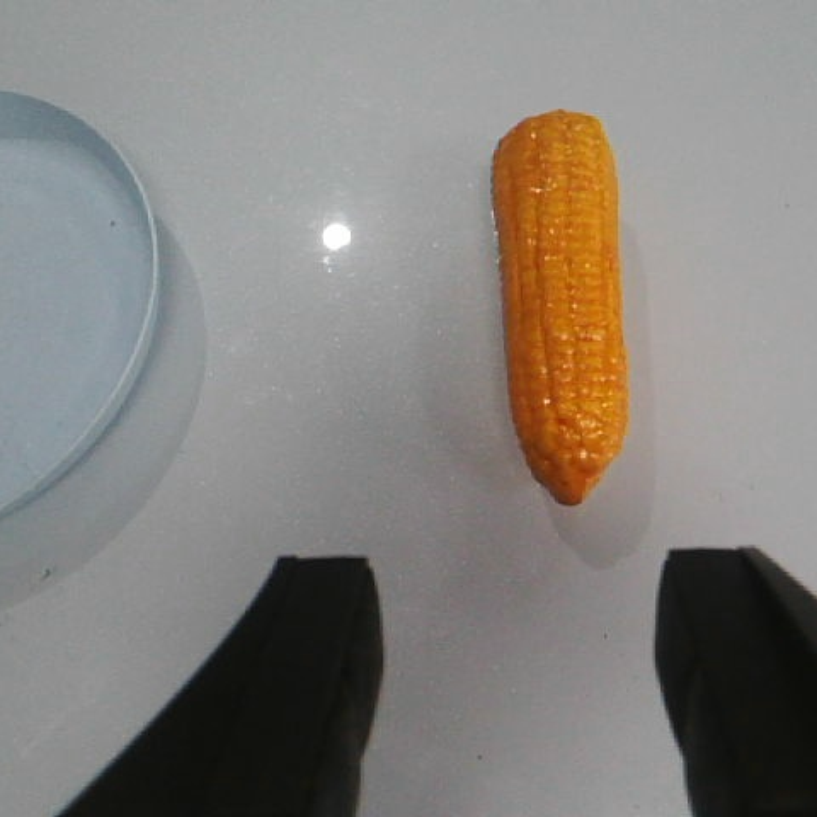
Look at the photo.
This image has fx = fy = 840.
| the corn tip-to-tip length | 13.2 centimeters. |
| depth reading for the corn | 26.3 centimeters. |
| estimated width of the corn | 3.8 centimeters. |
